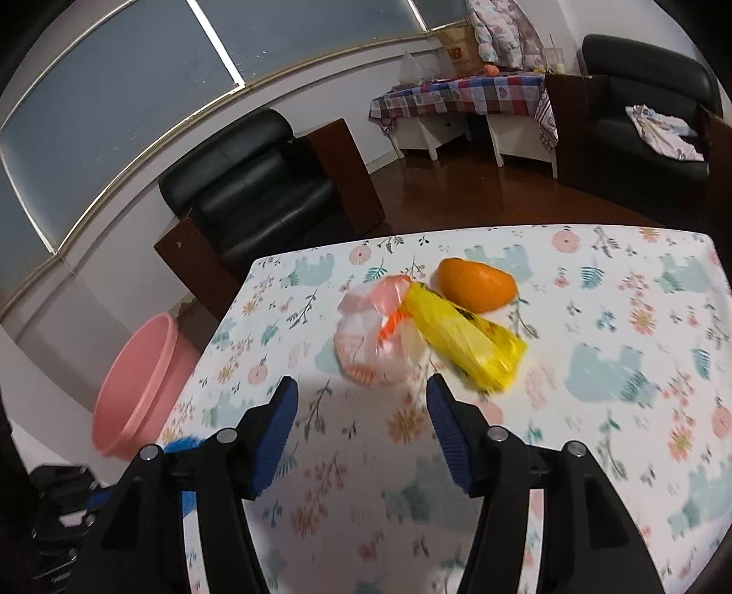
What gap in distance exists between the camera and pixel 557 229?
0.589 feet

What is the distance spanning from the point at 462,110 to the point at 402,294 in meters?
1.505

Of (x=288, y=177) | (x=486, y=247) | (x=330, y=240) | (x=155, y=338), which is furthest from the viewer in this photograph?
(x=288, y=177)

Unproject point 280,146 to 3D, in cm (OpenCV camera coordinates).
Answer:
(-43.8, -85.2, 124.4)

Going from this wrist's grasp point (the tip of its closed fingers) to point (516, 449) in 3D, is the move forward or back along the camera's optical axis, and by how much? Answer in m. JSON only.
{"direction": "back", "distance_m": 0.064}

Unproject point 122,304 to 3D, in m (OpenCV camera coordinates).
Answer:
(-1.604, -0.041, 1.356)

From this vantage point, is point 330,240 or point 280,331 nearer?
point 280,331

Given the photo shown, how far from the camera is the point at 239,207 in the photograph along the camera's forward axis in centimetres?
126.6

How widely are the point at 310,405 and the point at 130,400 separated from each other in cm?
37.6

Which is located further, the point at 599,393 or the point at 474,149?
the point at 474,149

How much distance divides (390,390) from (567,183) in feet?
4.456

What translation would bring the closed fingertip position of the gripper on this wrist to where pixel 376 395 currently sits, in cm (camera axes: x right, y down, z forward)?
(0.7, 1.7, 4.2)

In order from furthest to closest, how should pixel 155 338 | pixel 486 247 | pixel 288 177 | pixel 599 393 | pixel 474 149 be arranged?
1. pixel 474 149
2. pixel 288 177
3. pixel 155 338
4. pixel 486 247
5. pixel 599 393

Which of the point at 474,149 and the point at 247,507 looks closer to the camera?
the point at 247,507

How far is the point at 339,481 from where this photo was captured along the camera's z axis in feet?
0.461

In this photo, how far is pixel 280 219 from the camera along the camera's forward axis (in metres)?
1.021

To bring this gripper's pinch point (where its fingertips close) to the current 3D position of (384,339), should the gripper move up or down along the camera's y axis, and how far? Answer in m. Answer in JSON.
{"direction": "up", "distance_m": 0.021}

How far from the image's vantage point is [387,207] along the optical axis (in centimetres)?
140.4

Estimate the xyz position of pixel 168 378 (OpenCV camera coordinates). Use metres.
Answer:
(-0.206, 0.071, 0.238)

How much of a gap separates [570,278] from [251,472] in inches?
8.35

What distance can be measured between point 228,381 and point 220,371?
0.022m

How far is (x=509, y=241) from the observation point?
19.8cm

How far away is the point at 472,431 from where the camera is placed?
78mm

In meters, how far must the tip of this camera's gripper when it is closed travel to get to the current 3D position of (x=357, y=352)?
0.032

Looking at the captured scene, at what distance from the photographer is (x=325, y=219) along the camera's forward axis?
3.675ft

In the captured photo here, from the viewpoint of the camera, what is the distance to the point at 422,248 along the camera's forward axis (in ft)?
0.761

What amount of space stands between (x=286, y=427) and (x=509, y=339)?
0.118 meters
